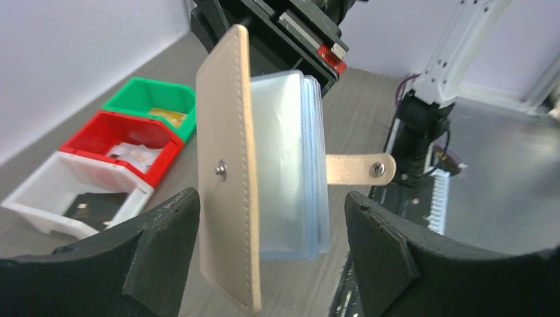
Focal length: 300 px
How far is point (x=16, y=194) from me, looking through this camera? Depth: 466 millimeters.
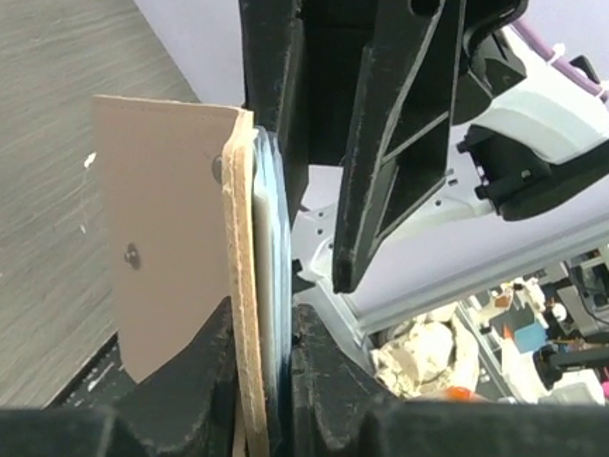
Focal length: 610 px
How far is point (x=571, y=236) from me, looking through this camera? Depth: 861 millimeters.
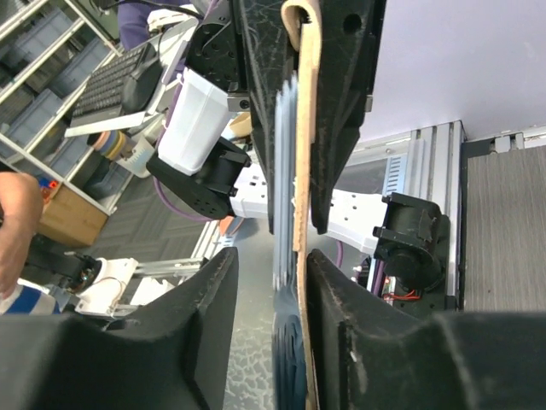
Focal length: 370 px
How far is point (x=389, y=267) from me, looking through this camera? Depth: 451 millimeters.
